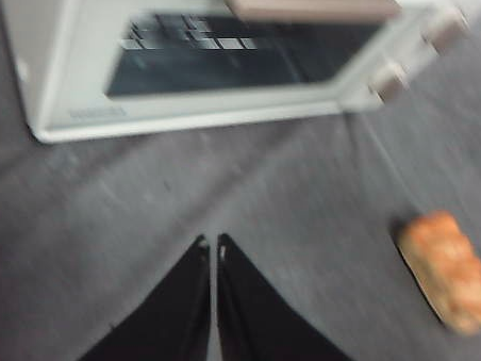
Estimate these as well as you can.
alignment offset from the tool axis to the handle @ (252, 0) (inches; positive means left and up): -1, +2
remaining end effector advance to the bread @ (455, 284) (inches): 9
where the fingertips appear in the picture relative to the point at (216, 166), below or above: below
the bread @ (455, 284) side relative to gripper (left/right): right
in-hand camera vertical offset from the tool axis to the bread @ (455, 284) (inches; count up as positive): -8
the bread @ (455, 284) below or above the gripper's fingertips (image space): below
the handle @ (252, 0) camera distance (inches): 10
